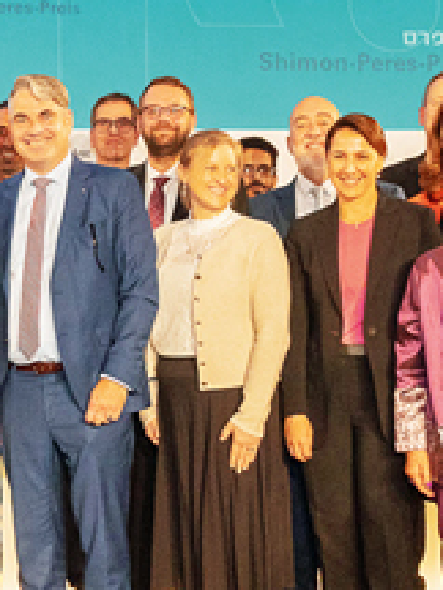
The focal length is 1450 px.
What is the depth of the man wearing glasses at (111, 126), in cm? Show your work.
Endpoints: (114, 92), (114, 167)
Actual size ≈ 26.1 cm
Size in pixels = 167 - 92 = 75 px
Distance = focal length * actual size / size in pixels = 1450 * 26.1 / 75 = 504.6 cm
